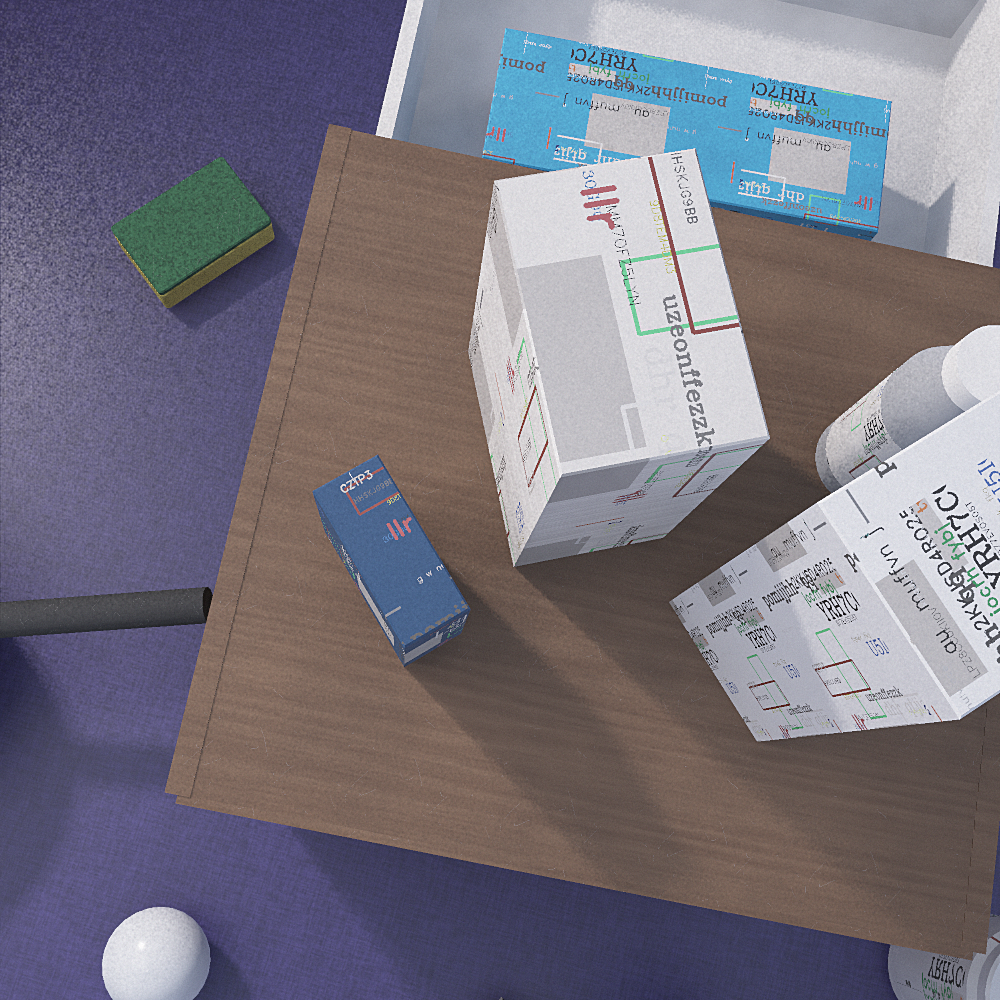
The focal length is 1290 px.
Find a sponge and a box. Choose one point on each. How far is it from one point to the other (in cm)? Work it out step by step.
Sponge: pixel (194, 232), depth: about 93.0 cm
Box: pixel (868, 596), depth: about 36.7 cm
Offset in the image plane: about 39.2 cm
Depth offset = 93.0 - 36.7 = 56.3 cm
Distance = sqrt(offset in the image plane^2 + depth offset^2) = sqrt(39.2^2 + 56.3^2) = 68.6 cm
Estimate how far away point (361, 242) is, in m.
0.593
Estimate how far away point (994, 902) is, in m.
0.904
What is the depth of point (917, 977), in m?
0.833
